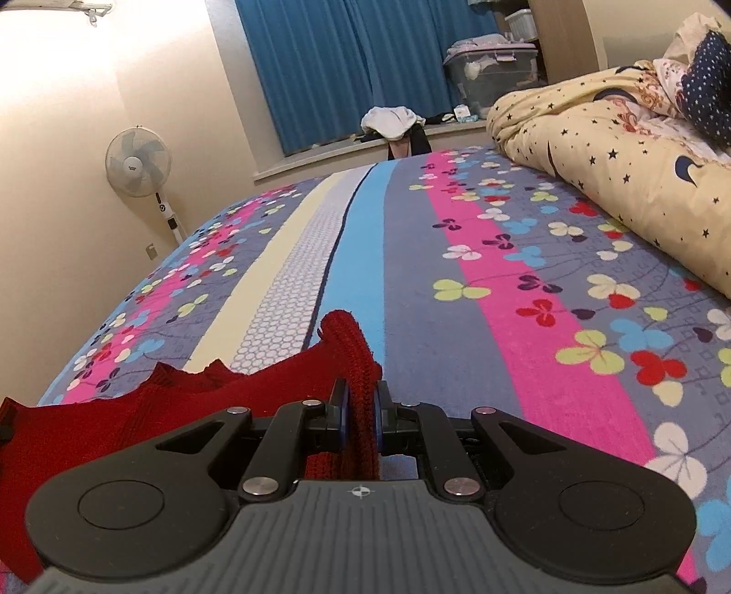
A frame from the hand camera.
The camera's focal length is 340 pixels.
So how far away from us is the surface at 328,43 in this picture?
193.6cm.
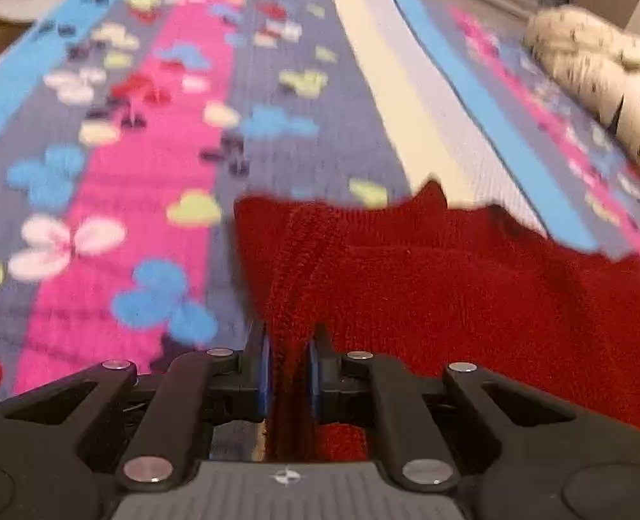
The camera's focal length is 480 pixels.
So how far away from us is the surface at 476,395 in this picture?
8.5cm.
